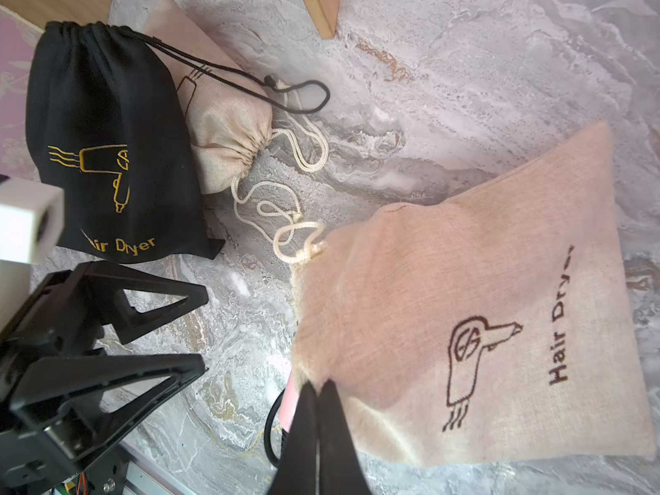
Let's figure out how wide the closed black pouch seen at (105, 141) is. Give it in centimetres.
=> 13.7 cm
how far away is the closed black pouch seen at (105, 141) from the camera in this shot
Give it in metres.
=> 0.260 m
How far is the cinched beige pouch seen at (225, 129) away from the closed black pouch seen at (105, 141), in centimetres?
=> 10.7 cm
